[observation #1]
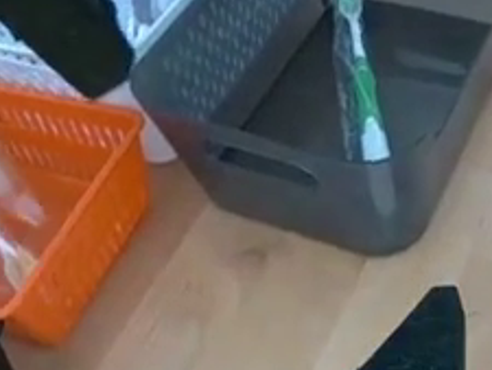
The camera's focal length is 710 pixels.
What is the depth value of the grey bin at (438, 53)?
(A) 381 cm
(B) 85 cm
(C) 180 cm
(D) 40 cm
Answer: D
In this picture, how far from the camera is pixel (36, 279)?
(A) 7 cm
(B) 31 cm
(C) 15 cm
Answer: B
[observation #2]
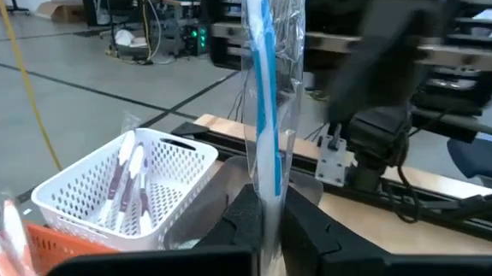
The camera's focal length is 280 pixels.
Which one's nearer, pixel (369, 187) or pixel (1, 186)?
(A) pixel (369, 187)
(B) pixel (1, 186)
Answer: A
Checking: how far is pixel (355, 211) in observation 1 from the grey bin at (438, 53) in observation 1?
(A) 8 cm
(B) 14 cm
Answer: B
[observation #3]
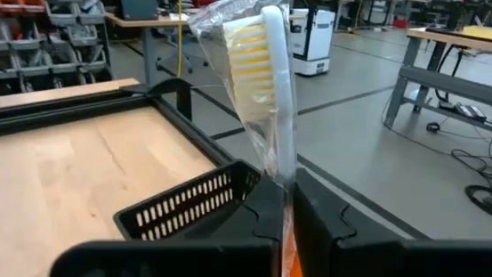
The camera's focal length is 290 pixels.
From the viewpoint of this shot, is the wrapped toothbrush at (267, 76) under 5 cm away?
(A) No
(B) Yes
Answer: A
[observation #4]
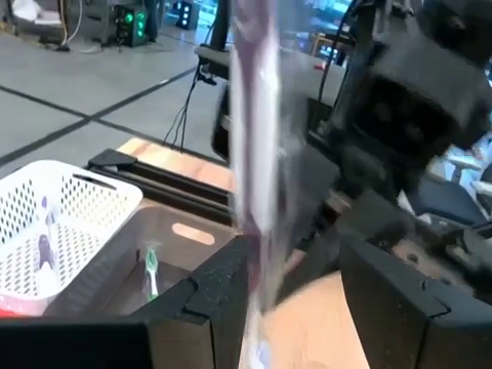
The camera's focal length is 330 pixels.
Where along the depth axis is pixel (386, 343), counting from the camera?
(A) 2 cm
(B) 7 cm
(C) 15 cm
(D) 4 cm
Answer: B
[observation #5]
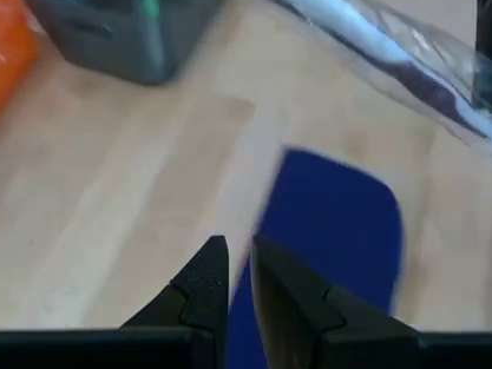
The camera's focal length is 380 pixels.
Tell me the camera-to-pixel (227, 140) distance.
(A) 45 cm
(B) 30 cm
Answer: B
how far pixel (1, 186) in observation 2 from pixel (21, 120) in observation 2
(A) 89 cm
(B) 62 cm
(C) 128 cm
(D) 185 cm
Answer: A
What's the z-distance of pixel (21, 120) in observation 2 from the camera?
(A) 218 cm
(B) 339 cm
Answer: A
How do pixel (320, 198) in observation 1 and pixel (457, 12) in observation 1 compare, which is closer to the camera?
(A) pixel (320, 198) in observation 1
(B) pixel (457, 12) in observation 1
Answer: A
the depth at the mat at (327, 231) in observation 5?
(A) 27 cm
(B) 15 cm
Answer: A
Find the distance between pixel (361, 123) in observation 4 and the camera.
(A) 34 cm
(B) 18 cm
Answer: B
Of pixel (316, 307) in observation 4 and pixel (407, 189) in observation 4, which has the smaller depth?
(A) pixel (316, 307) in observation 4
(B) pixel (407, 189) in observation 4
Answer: B
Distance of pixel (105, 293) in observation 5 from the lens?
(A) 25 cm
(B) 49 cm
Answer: A
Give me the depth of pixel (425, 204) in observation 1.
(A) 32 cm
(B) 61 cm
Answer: A
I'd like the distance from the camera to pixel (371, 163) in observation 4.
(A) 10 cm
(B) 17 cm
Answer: B
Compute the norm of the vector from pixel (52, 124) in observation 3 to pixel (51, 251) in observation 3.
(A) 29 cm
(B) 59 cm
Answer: A
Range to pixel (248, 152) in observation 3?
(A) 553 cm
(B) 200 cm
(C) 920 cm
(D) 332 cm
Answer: B
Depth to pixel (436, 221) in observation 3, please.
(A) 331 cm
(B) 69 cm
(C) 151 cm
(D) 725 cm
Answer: C
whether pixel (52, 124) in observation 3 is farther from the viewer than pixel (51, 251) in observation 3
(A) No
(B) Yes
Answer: B
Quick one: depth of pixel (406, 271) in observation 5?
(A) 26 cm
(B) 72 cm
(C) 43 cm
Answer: A
